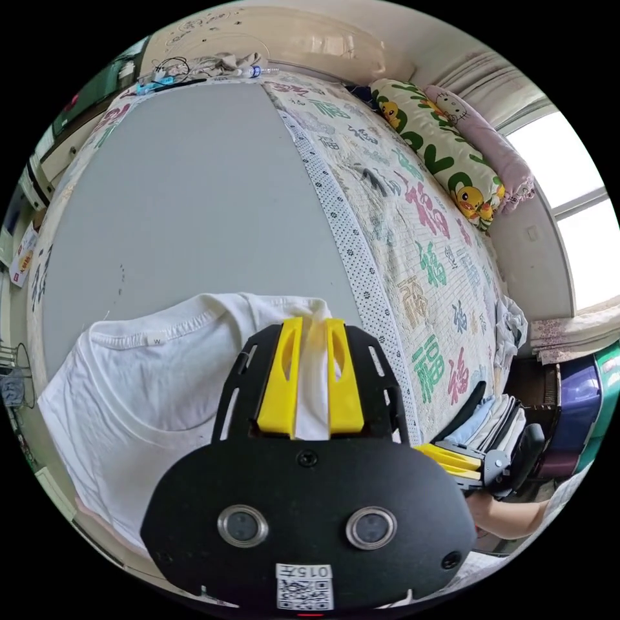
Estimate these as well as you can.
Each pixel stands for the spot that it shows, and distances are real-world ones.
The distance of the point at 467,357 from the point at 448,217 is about 22 inches.
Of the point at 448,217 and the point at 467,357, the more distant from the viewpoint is the point at 448,217.
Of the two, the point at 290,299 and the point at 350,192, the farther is the point at 350,192.
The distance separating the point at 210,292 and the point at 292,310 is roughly 4 inches.
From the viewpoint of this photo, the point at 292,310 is 9 inches away.
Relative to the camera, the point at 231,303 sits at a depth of 7 inches.
